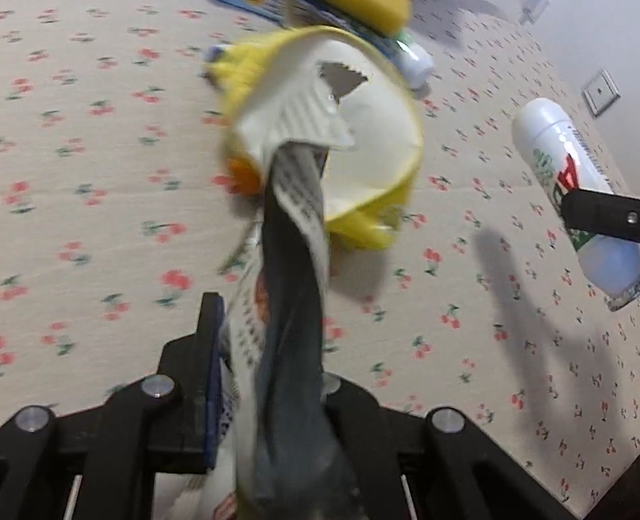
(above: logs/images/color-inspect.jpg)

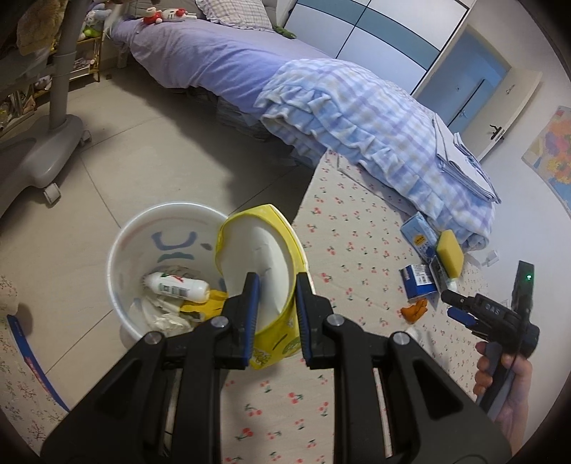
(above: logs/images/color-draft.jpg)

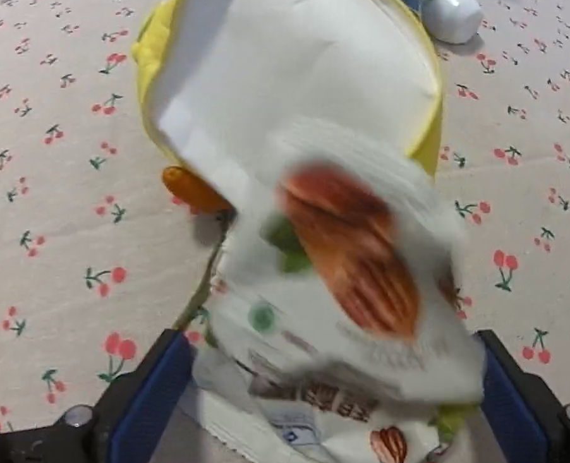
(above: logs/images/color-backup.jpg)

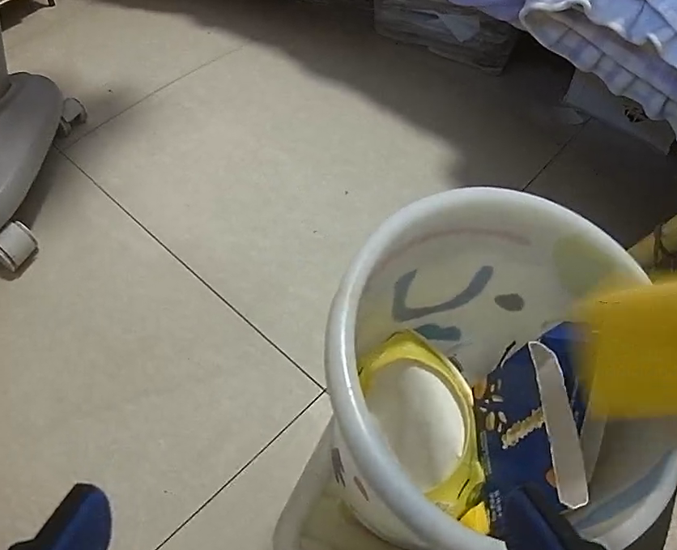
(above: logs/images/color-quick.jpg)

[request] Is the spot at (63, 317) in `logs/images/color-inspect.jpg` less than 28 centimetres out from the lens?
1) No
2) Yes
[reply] 2)
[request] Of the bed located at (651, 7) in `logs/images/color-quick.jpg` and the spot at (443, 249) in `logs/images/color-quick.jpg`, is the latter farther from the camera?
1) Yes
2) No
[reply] 2)
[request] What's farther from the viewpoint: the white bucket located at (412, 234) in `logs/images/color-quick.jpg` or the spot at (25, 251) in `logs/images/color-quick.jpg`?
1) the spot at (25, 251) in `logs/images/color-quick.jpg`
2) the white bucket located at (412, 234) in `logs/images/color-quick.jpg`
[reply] 1)
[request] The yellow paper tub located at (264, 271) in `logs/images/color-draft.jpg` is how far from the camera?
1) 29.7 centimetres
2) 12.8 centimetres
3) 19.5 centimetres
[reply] 2)
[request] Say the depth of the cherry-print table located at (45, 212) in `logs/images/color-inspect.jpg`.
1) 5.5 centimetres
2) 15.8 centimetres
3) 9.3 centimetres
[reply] 2)
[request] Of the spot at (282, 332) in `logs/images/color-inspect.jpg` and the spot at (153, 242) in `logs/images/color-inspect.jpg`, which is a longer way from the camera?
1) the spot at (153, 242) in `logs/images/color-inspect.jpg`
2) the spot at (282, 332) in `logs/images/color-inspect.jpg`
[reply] 1)
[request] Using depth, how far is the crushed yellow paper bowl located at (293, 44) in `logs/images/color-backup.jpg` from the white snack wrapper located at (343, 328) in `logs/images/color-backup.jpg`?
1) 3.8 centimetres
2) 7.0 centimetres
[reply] 2)
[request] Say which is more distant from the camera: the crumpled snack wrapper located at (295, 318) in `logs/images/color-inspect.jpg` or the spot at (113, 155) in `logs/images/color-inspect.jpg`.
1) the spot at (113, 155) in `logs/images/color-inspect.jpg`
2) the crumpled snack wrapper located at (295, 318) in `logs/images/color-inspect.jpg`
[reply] 1)
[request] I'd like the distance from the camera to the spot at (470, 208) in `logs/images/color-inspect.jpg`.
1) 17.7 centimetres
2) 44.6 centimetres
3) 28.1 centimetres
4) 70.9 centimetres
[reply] 3)
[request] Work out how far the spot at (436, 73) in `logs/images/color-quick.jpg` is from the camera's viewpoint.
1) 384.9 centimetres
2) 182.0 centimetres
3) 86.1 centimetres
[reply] 3)
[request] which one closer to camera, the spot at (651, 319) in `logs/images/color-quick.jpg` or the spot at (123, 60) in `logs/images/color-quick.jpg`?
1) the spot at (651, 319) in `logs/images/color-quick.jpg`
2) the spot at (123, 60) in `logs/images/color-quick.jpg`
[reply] 1)
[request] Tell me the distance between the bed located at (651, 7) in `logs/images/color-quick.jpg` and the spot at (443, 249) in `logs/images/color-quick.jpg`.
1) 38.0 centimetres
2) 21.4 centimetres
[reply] 1)
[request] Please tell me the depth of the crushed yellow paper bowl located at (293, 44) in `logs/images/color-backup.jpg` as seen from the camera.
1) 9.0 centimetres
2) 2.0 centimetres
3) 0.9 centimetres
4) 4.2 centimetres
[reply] 1)
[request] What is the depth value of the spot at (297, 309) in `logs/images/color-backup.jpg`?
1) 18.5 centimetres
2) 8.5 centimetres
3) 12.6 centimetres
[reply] 2)
